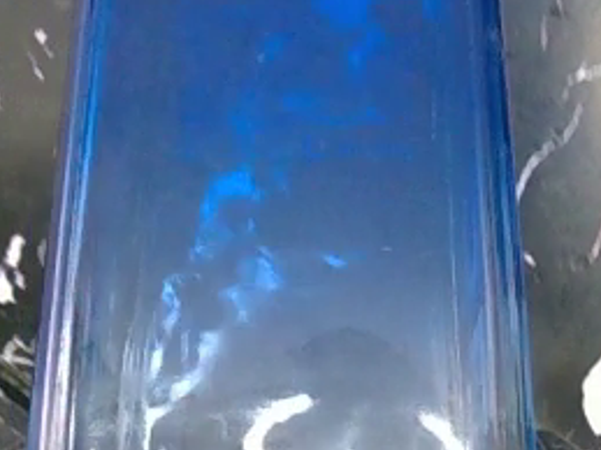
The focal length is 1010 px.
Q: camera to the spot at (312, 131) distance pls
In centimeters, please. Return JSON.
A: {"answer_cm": 13.4}
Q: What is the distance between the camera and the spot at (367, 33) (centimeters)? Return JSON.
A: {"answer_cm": 14.1}
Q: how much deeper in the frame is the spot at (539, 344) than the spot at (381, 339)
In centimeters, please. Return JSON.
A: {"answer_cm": 19.7}
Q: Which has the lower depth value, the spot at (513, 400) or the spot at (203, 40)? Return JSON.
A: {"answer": "spot at (513, 400)"}
